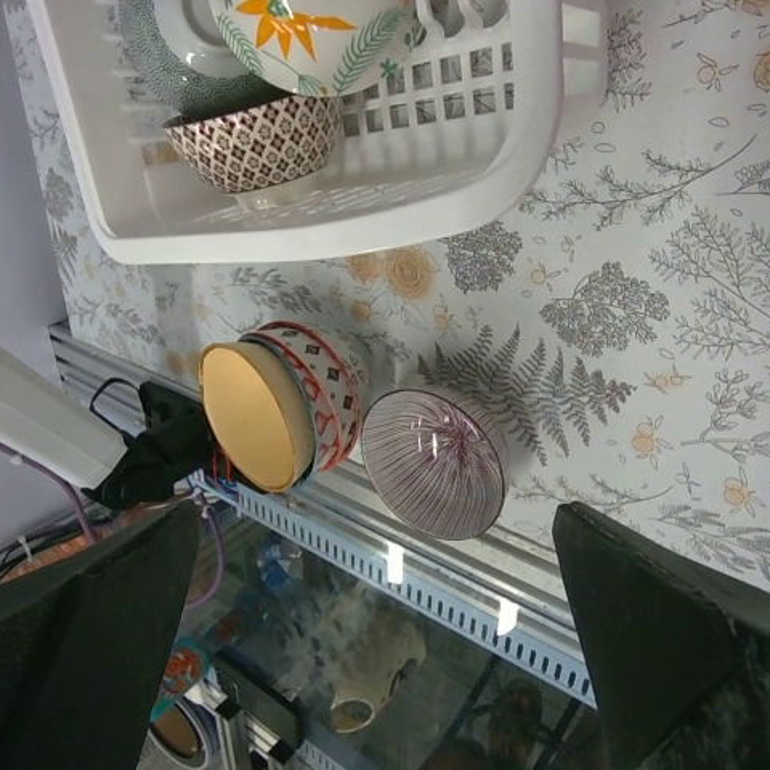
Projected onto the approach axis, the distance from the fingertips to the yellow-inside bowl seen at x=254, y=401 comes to 7.5 in.
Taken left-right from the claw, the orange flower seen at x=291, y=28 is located 1.6 in to the left.
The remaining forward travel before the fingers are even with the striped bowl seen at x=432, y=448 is 7.6 in.
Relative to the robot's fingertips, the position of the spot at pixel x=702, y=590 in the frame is lower.
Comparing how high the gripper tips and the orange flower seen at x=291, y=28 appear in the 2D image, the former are lower.
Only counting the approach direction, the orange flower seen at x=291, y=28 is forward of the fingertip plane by 9.7 in.
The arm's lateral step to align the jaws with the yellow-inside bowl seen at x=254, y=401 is 3.3 in to the left.
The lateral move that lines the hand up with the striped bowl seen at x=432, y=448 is 1.7 in to the right.
